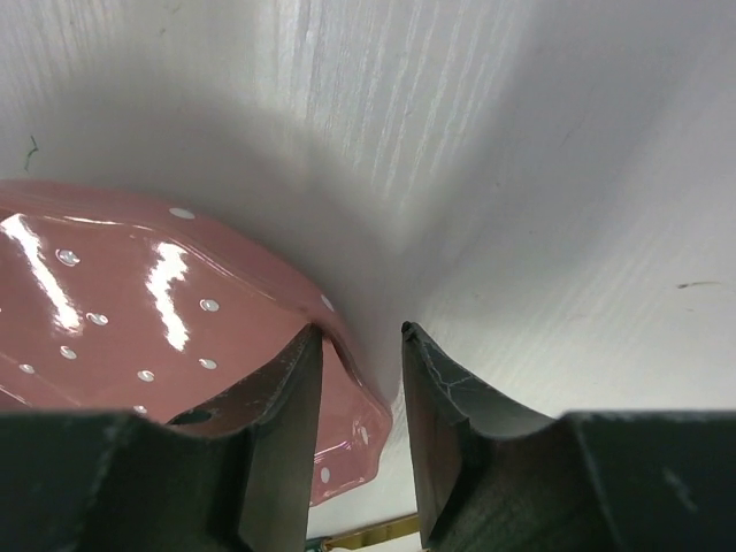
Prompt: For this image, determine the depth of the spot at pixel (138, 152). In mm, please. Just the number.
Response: 145

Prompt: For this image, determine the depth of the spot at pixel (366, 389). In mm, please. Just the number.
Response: 170

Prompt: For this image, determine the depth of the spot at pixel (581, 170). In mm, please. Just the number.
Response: 115

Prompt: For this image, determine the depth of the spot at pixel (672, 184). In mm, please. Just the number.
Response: 111

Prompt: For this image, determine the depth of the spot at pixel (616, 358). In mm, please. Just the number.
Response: 147

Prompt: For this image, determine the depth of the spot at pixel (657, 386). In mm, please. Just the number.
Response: 150

